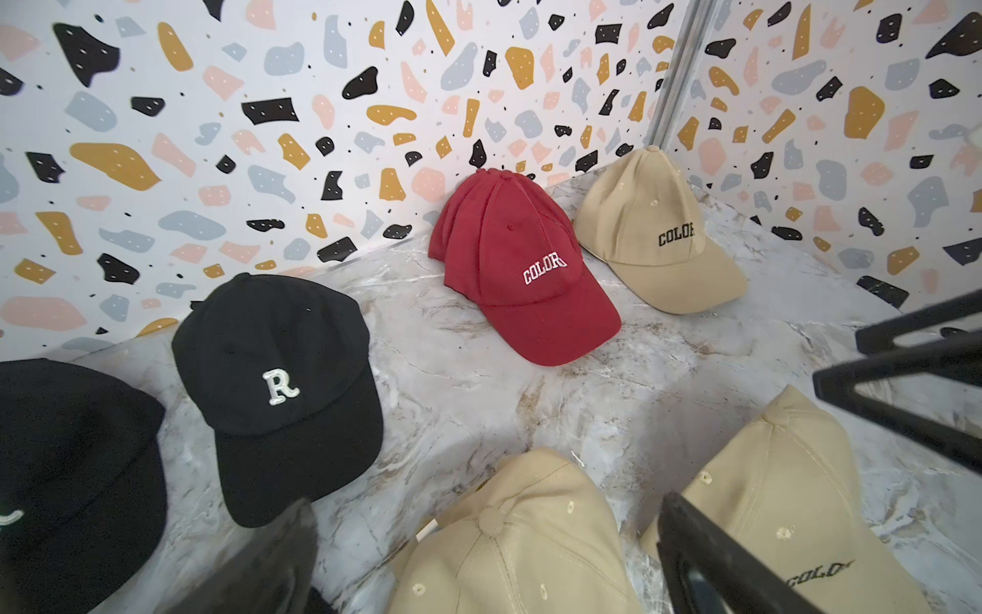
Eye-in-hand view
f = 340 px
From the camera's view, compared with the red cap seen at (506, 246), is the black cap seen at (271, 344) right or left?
left

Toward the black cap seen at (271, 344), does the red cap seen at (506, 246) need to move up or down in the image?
down

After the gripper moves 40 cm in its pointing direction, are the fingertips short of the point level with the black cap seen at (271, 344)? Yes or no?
No

